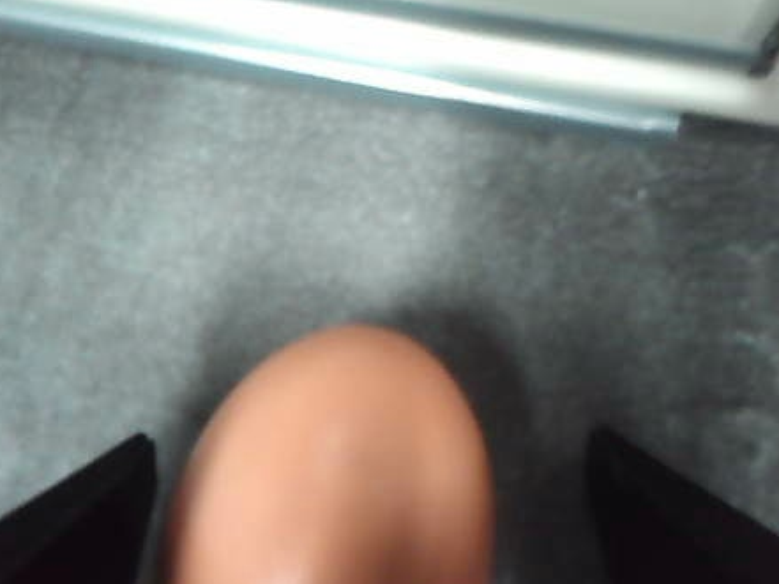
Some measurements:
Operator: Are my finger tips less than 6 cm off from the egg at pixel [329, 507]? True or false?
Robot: True.
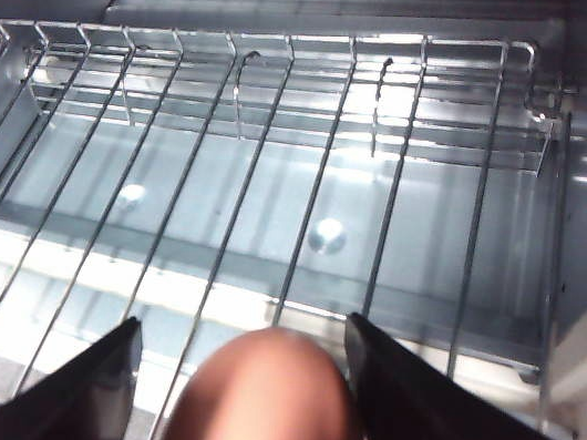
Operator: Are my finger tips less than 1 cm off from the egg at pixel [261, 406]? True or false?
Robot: False.
